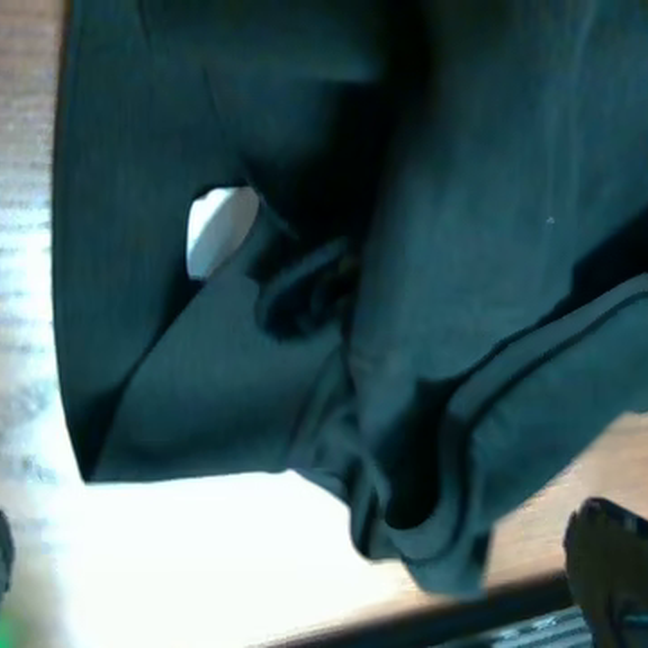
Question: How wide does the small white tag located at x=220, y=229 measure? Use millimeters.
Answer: 18 millimetres

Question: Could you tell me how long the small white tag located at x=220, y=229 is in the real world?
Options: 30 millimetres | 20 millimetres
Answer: 30 millimetres

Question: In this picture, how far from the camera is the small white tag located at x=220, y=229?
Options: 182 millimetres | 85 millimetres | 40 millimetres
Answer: 182 millimetres

